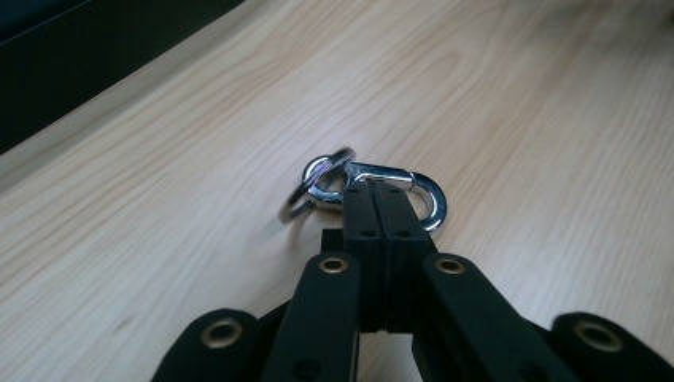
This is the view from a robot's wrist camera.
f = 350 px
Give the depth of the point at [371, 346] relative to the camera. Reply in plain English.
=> In this image, the depth of the point at [371, 346] is roughly 95 mm.
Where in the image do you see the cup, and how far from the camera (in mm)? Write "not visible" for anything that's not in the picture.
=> not visible
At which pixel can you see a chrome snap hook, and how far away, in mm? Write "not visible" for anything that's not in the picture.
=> [382, 172], 109 mm
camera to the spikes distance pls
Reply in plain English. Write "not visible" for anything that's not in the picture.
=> not visible
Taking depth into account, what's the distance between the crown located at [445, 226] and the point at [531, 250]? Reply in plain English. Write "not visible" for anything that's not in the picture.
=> not visible
